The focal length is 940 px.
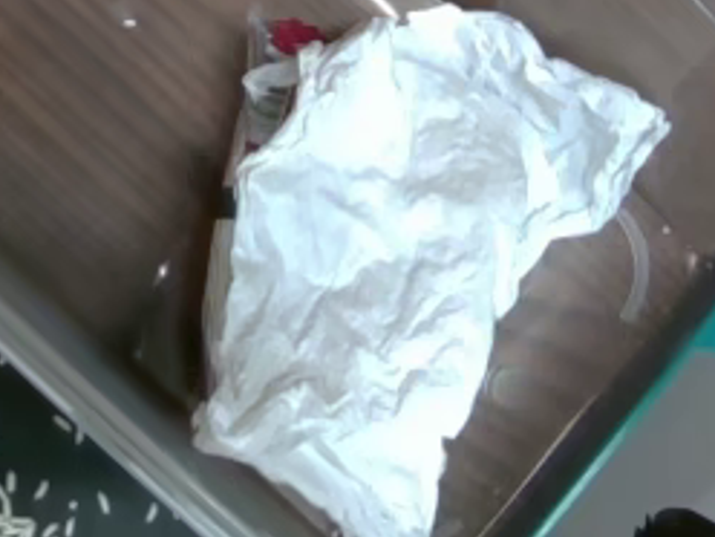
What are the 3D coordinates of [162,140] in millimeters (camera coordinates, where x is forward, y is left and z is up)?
(297, 63, 42)

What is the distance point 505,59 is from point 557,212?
5.2 cm

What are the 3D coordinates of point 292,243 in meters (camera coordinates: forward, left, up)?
(0.255, 0.018, 0.007)

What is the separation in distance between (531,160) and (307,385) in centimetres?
10.9

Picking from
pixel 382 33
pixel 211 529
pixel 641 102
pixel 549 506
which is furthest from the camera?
pixel 549 506

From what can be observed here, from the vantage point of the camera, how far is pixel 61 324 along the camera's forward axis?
0.270 m

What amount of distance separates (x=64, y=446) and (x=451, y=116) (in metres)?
0.156

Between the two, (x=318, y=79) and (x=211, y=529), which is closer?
(x=211, y=529)

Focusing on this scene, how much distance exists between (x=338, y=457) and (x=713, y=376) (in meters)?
0.133

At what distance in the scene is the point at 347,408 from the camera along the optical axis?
24.5 centimetres

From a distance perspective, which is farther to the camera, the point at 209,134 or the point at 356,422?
the point at 209,134

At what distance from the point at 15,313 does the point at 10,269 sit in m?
0.085

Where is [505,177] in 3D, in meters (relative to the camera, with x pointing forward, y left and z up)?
(0.283, -0.042, 0.027)

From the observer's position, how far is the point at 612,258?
13.59 inches

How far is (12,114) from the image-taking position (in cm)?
28.2

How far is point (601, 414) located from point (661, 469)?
4.1cm

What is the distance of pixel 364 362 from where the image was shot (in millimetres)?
251

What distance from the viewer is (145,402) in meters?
0.260

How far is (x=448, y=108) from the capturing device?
0.957 feet

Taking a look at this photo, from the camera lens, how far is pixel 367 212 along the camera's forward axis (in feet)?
0.875

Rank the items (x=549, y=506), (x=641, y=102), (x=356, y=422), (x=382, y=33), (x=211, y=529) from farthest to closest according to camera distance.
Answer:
(x=549, y=506)
(x=641, y=102)
(x=382, y=33)
(x=356, y=422)
(x=211, y=529)

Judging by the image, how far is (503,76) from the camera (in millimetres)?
305
